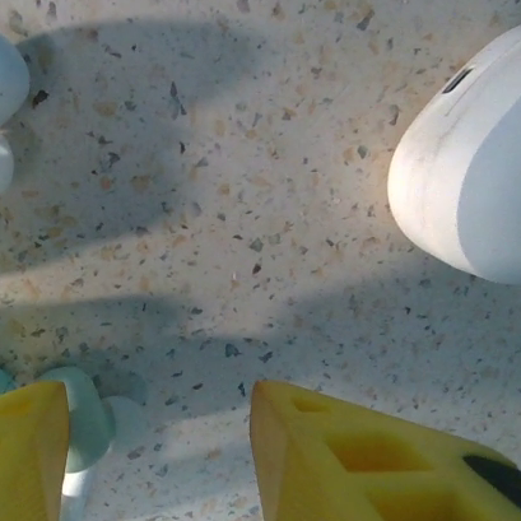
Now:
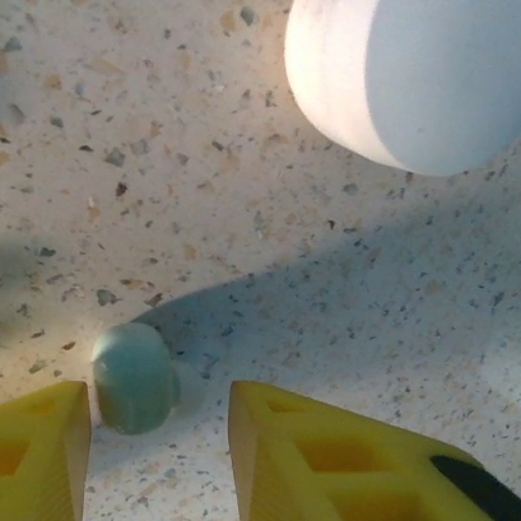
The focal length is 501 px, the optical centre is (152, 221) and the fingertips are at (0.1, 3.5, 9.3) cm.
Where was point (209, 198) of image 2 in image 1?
[318, 281]
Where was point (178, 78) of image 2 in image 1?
[309, 192]
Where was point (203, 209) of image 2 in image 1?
[312, 289]
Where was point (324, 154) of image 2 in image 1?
[407, 255]
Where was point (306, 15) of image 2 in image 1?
[410, 160]
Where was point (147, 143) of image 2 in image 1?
[280, 236]
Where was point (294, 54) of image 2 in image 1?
[396, 183]
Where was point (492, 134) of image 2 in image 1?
out of view
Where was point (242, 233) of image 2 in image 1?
[338, 311]
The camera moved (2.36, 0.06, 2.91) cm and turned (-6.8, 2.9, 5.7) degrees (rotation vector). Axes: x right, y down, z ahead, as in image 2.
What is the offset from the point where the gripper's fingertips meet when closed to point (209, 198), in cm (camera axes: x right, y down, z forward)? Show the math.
In image 1: (318, 281)
Lens distortion: small
Corrected for the turn = (318, 281) rotated by (6.8, -2.9, -5.7) degrees = (292, 206)
Parallax in x = 292 - 209 = 83 px
Pixels from centre = 292 - 152 = 140 px
Depth = (focal length · move right - pixels from centre · move ahead) / parallax = (501 · 2.36 - 140 · 2.91) / 83 = (1182.36 - 407.4) / 83 = 774.96 / 83 = 9.3 cm
Right of the camera = (x - centre x) · depth / focal length = (209 - 152) · 9.3 / 501 = 1.1 cm
Down from the camera = (y - centre y) · depth / focal length = (198 - 221) · 9.3 / 501 = -0.4 cm
Offset = (right, down, depth) - fingertips = (1.1, -0.4, 9.3) - (0.1, 3.5, 9.3) = (1.0, -3.9, 0.0) cm
Would the fingertips close on that exact spot? no
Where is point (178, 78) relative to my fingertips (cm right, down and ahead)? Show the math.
In image 1: (309, 192)
Lens distortion: small
Corrected for the turn = (309, 192) rotated by (6.8, -2.9, -5.7) degrees = (277, 118)
Parallax in x = 277 - 178 = 99 px
Pixels from centre = 277 - 152 = 125 px
Depth = (focal length · move right - pixels from centre · move ahead) / parallax = (501 · 2.36 - 125 · 2.91) / 99 = (1182.36 - 363.75) / 99 = 818.61 / 99 = 8.3 cm
Right of the camera = (x - centre x) · depth / focal length = (178 - 152) · 8.3 / 501 = 0.4 cm
Down from the camera = (y - centre y) · depth / focal length = (78 - 221) · 8.3 / 501 = -2.4 cm
Offset = (right, down, depth) - fingertips = (0.4, -2.4, 8.3) - (0.1, 3.5, 9.3) = (0.3, -5.9, -1.0) cm
Would the fingertips close on that exact spot? no
